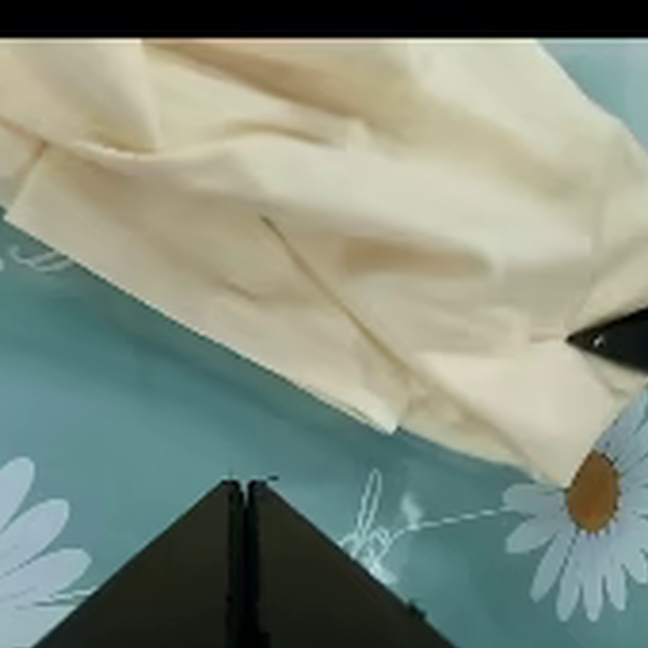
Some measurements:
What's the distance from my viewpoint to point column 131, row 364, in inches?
It's roughly 13in from the lens.
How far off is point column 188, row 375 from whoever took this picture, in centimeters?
Somewhere near 34cm.
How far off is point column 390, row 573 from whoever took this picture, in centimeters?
It's about 39cm away.
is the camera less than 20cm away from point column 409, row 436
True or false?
false
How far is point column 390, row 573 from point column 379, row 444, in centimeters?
The distance is about 6cm.
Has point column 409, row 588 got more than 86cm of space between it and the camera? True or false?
false
